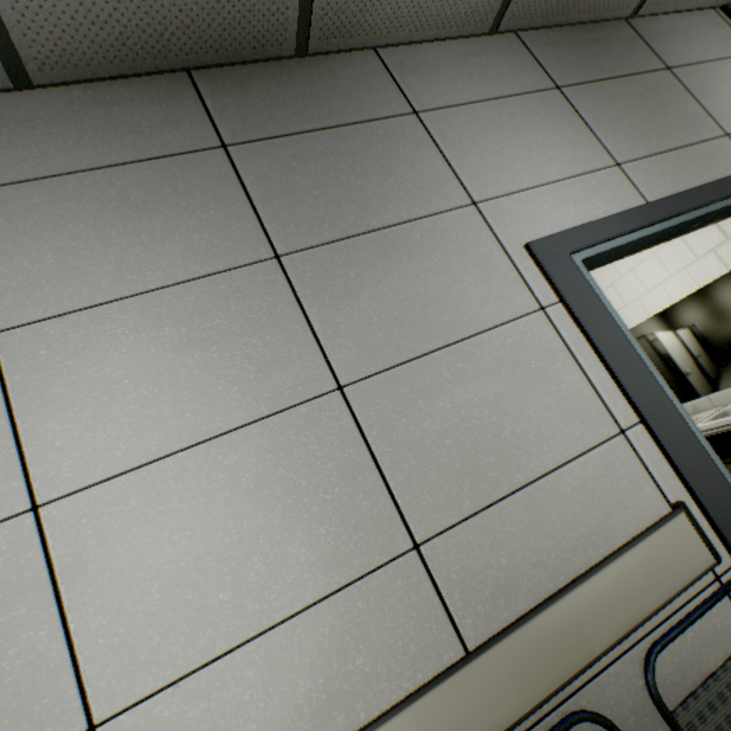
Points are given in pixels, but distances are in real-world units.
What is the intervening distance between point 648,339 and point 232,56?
410 centimetres

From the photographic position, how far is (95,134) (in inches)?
57.5

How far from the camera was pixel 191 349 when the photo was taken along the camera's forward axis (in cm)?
126

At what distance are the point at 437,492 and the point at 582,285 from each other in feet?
3.21

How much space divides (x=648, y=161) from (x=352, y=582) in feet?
7.28

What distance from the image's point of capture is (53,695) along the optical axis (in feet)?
3.00

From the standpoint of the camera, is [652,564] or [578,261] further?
[578,261]

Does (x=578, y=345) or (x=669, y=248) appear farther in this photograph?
(x=669, y=248)

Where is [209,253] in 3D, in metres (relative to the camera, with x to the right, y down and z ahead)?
(-0.50, -0.35, 1.39)

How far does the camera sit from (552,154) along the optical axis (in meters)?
1.96

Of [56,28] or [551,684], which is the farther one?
[56,28]

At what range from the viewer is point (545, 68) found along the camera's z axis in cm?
219

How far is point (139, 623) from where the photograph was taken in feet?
3.27

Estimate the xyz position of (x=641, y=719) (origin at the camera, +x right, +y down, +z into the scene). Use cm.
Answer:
(71, 92, 117)

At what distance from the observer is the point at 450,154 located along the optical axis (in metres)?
1.81

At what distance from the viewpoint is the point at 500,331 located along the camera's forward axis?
1.54 metres

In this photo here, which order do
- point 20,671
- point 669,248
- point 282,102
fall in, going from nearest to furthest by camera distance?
point 20,671 < point 282,102 < point 669,248

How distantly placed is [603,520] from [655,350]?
136 inches

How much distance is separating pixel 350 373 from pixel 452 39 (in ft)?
5.85

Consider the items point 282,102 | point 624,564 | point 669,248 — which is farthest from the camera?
point 669,248

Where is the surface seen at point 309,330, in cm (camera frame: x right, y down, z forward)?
(-18, -11, 137)

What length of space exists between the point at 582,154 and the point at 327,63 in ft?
3.86

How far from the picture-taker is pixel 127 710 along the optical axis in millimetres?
934
